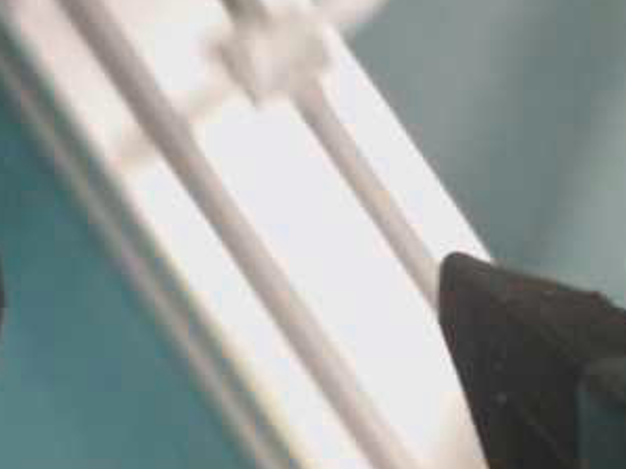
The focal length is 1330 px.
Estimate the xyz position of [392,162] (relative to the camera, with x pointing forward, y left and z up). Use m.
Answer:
(0.270, -0.016, 0.015)

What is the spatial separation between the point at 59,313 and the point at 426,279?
0.074 meters

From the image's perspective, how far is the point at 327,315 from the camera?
257 mm

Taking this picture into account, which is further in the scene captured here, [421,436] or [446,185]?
[446,185]

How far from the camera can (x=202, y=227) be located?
0.252 metres

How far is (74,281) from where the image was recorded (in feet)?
0.882

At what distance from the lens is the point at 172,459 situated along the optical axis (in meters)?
0.268

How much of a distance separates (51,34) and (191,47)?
28 millimetres

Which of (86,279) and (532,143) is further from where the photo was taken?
(532,143)

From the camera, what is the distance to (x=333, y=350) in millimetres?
256

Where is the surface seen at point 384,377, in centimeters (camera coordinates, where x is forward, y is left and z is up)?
(25.8, -1.4, -2.8)

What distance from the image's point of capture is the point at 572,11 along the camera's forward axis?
328mm

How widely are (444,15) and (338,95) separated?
0.188 ft

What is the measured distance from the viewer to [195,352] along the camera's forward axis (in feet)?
0.868

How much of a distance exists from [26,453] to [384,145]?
9.4 cm

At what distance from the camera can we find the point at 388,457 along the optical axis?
0.254 m

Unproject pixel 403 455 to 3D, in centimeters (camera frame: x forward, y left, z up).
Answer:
(25.5, -1.7, -4.2)

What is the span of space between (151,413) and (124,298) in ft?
0.079

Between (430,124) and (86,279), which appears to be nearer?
(86,279)

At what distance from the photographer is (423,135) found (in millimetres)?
305

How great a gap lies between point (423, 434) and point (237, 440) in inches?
1.51
